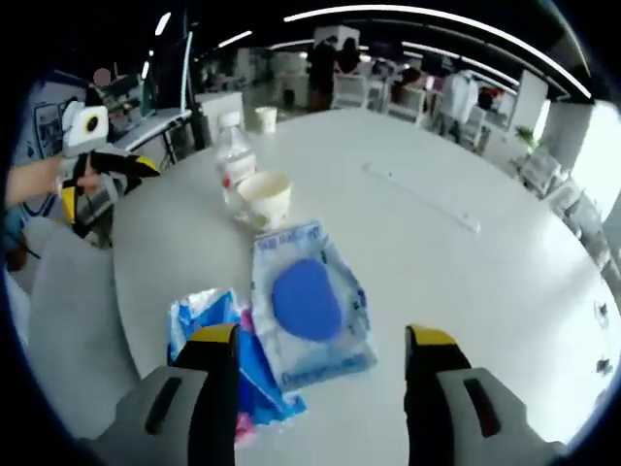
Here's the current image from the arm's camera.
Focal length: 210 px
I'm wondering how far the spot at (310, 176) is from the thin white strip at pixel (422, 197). Around 246 millimeters
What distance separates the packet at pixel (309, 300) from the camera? Around 229 millimeters
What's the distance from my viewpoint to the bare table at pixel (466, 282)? Around 259 millimeters
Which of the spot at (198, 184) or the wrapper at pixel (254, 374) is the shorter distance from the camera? The wrapper at pixel (254, 374)
